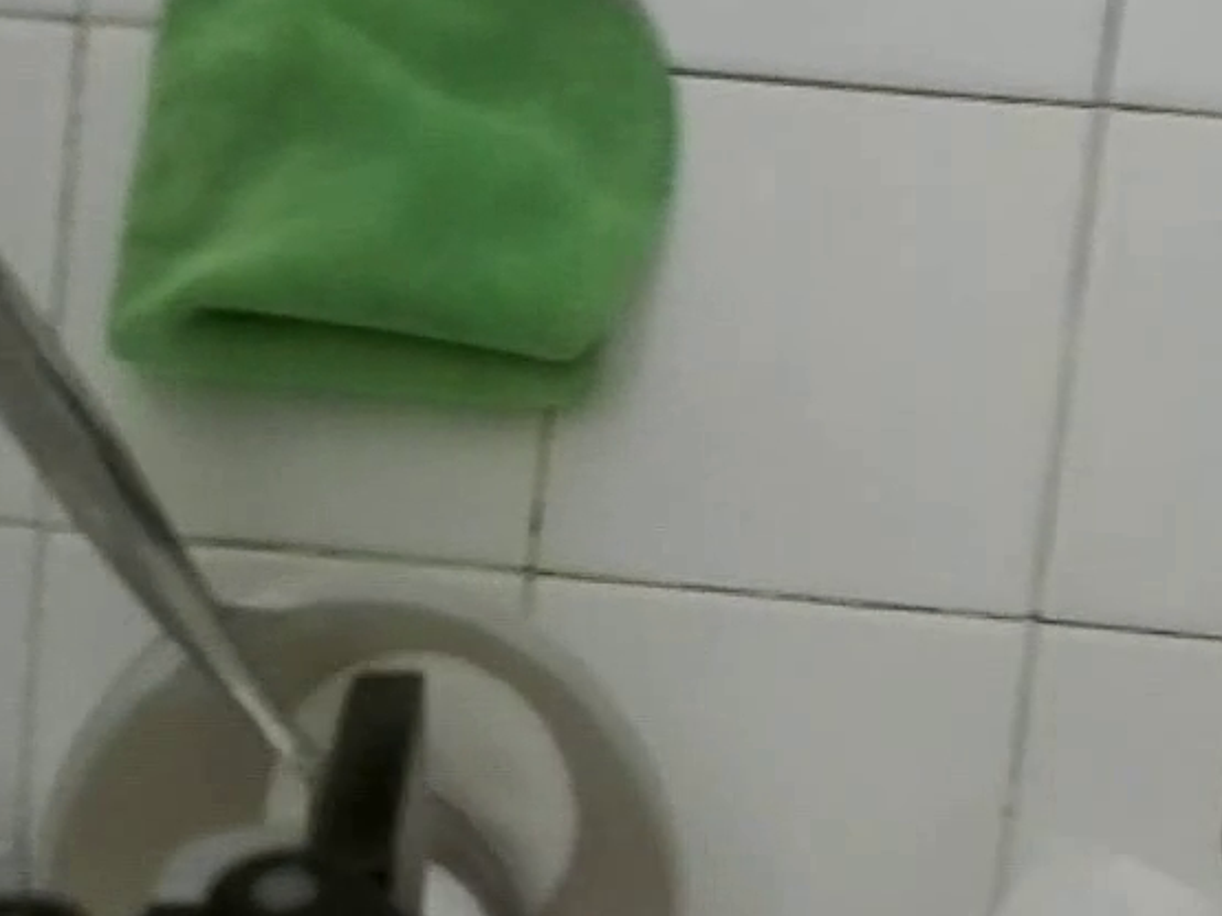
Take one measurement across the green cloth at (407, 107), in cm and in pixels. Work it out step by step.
Physical size ≈ 11.1 cm
Opposite edges: (155, 61), (675, 156)
Apparent size = √((675 - 155)² + (156 - 61)²) = 529 px
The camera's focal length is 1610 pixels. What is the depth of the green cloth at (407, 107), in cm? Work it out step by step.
Depth = focal length × physical size / apparent size = 1610 × 11.1 / 529 = 33.8 cm
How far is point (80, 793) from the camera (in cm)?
32.3
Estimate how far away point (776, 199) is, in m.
0.351
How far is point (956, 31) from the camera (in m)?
0.345
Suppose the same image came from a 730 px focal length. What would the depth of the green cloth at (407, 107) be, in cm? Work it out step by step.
Depth = focal length × physical size / apparent size = 730 × 11.1 / 529 = 15.3 cm
